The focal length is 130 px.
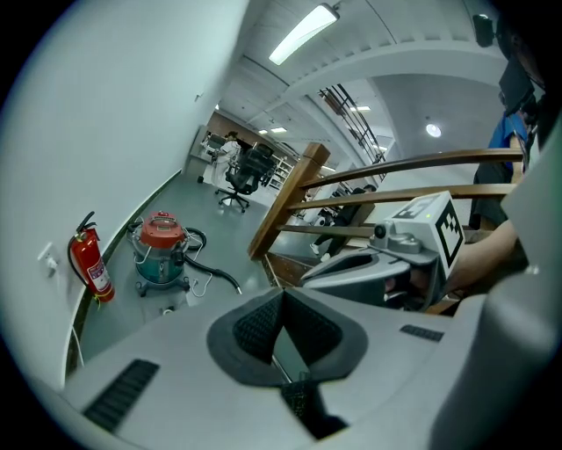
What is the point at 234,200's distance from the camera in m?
2.505

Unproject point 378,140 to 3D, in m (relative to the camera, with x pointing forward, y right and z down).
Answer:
(3.782, 3.662, -3.138)

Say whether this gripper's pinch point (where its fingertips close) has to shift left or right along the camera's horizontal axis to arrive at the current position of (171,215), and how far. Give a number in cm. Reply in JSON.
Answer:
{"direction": "left", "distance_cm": 64.2}

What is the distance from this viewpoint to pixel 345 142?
3.038 meters

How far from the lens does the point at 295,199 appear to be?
115.8 cm

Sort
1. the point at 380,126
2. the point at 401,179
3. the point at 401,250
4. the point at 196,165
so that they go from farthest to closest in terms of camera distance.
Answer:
1. the point at 380,126
2. the point at 196,165
3. the point at 401,179
4. the point at 401,250

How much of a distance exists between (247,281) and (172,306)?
0.621 m

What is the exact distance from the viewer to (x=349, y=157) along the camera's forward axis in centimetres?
334.0

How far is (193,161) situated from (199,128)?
64.8 cm

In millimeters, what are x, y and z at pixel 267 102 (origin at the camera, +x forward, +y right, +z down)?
(2924, -367, -3406)

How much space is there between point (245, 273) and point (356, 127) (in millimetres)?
4550

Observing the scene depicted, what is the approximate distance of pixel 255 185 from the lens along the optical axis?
2.172m

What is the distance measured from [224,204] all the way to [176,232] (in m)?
1.702

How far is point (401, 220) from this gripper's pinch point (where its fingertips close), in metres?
0.146

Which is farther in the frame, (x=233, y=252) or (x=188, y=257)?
(x=233, y=252)

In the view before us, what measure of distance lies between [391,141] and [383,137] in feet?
1.346

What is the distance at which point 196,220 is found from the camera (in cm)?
139.8

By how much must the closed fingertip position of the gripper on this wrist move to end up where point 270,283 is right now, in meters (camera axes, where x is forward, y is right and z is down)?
(1.106, -0.109, 0.519)

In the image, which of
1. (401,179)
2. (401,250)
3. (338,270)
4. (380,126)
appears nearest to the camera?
(401,250)

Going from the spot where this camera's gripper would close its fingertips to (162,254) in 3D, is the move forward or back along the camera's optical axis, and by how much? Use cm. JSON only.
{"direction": "forward", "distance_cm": 40.0}

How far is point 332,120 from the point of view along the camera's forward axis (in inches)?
100.09

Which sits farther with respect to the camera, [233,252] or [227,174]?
[227,174]

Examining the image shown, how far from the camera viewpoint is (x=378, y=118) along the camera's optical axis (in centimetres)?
288.3

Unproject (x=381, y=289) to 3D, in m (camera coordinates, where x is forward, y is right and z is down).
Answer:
(0.088, 0.084, 0.054)

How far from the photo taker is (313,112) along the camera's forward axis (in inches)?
92.91

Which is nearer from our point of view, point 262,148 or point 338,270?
point 338,270

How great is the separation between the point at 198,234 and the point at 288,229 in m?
0.904
